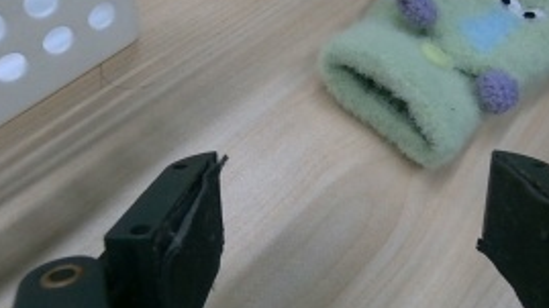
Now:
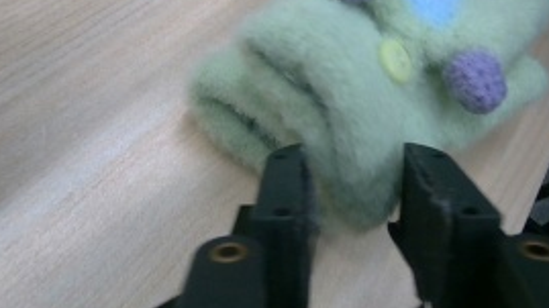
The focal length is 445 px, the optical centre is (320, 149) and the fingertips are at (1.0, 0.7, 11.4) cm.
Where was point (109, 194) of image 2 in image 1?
[262, 135]
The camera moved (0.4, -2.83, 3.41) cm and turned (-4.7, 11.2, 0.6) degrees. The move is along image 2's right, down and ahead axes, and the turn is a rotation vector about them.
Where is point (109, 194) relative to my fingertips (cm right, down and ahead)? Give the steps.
Match in image 1: (262, 135)
Lens distortion: small
Corrected for the turn = (262, 135) rotated by (4.7, -11.2, -0.6) degrees = (169, 98)
Parallax in y = 98 - 194 = -96 px
Pixels from centre = 98 - 149 = -51 px
Depth = (focal length * move down - pixels from centre * move ahead) / parallax = (445 * (-2.83) - (-51) * 3.41) / (-96) = (-1259.35 - (-173.91)) / (-96) = -1085.44 / (-96) = 11.3 cm
Right of the camera = (x - centre x) * depth / focal length = (109 - 320) * 11.3 / 445 = -5.4 cm
Down from the camera = (y - centre y) * depth / focal length = (194 - 149) * 11.3 / 445 = 1.1 cm
From the fingertips = (right, down, depth) - fingertips = (-5.4, 1.1, 11.3) - (1.0, 0.7, 11.4) = (-6.4, 0.4, -0.1) cm
Between the fingers? no
